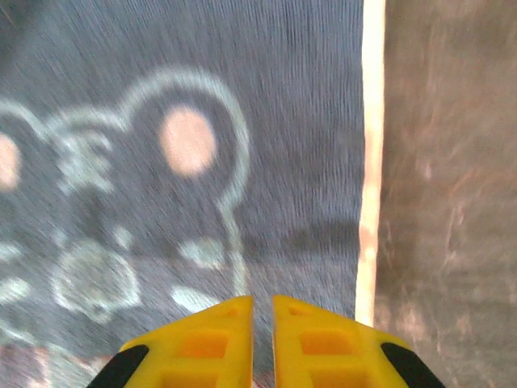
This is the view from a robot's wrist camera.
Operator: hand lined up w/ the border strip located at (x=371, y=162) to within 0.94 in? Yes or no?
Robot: No.
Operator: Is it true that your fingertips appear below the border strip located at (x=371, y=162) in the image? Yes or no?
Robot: Yes.
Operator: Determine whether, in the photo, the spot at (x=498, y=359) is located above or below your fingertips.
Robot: Below.
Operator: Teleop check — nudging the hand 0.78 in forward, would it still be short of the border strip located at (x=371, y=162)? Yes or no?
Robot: Yes.
